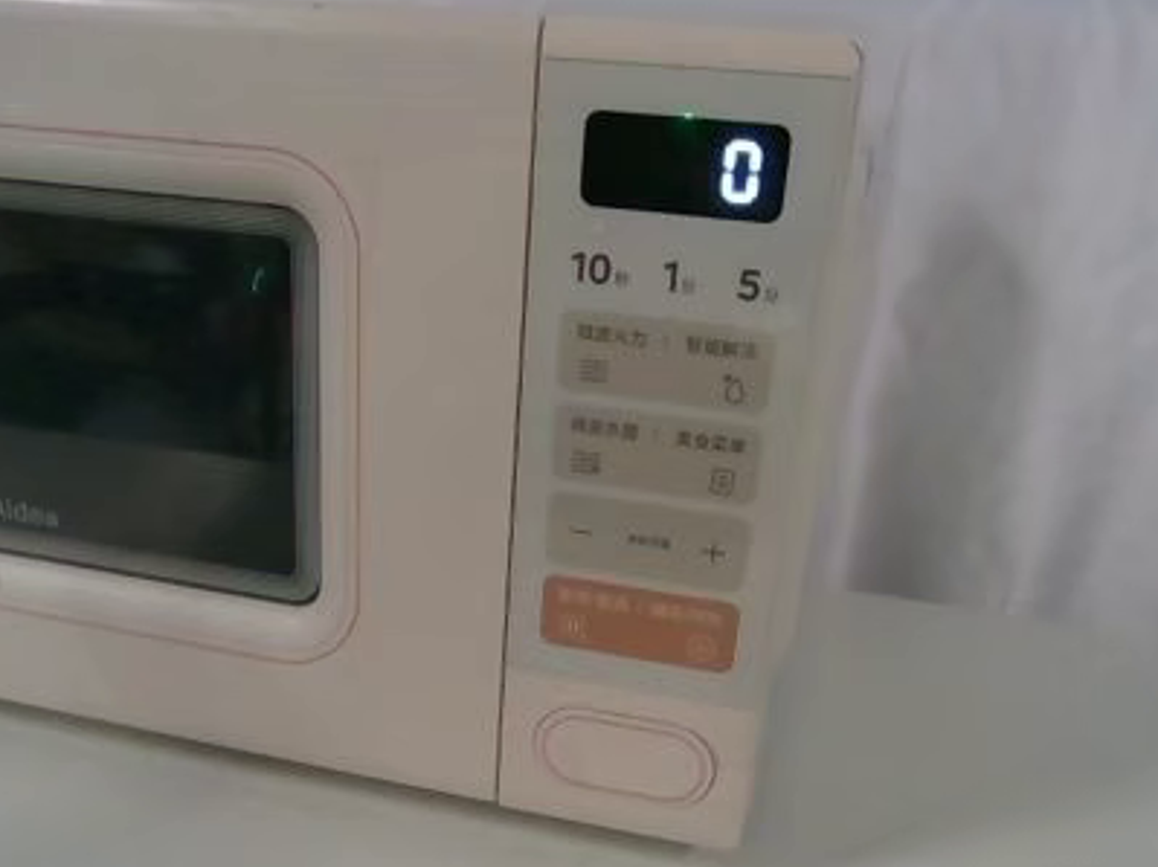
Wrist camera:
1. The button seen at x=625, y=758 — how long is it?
5.7 centimetres
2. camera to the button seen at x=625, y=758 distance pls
35.8 centimetres
